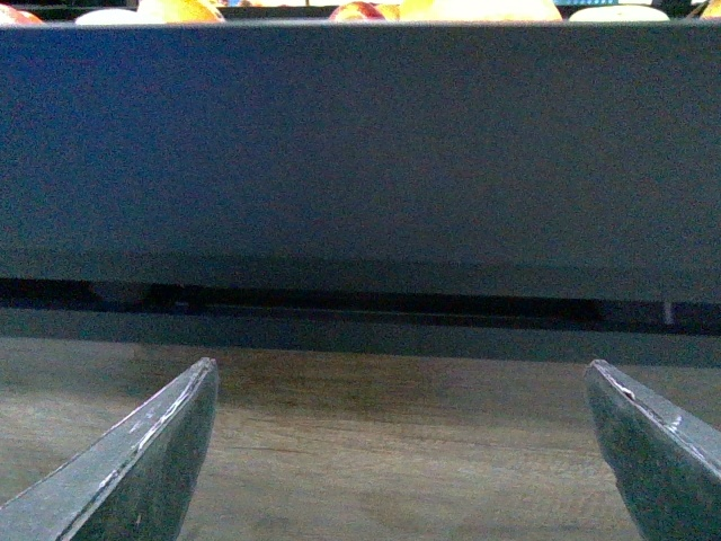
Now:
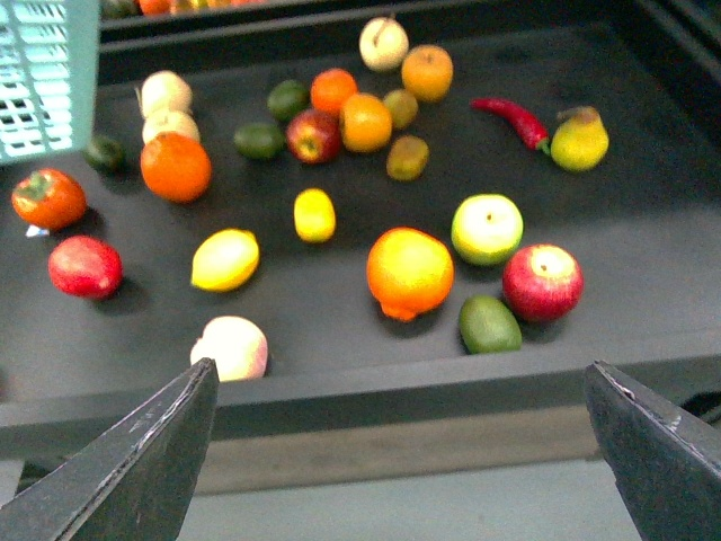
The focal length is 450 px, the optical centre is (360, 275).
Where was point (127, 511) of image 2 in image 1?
on the gripper
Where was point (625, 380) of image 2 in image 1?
on the gripper
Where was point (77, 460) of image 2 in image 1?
on the gripper
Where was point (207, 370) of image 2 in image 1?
on the gripper
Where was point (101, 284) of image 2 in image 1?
hidden
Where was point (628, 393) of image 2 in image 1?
on the gripper
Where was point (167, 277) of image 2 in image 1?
hidden
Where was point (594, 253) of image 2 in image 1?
hidden
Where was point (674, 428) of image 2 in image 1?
on the gripper
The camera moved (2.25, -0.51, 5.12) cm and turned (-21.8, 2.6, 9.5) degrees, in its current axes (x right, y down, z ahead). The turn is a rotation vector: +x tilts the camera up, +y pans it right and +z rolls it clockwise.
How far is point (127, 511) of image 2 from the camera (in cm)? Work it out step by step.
In image 1: it moves with the camera, so can't triangulate
Depth by eye ~ 6.8 cm
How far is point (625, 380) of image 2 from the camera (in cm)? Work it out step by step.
In image 1: it moves with the camera, so can't triangulate
Depth by eye ~ 8.8 cm
